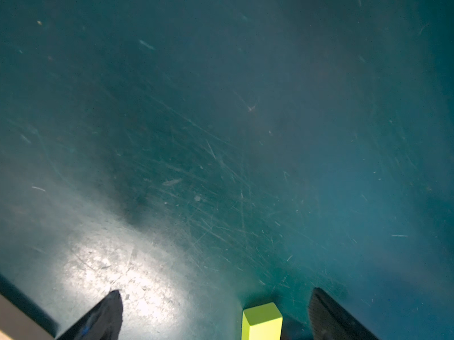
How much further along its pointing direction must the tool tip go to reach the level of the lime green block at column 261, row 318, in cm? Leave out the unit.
2.7
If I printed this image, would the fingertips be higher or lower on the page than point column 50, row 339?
higher
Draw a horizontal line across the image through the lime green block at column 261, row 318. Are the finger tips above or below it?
above
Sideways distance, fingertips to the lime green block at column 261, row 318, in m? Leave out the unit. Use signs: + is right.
+0.036
